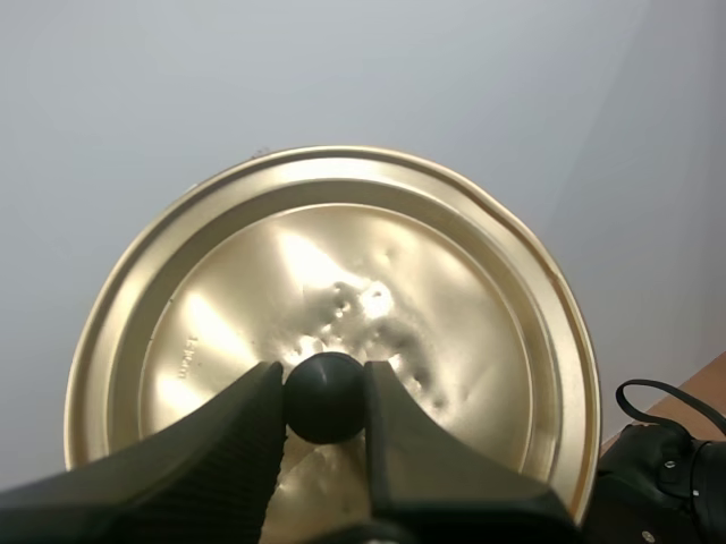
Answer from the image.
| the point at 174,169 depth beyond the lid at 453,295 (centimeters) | 22 |
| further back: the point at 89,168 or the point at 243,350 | point at 89,168 |
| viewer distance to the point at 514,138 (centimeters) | 48 |
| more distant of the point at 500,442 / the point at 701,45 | point at 701,45 |
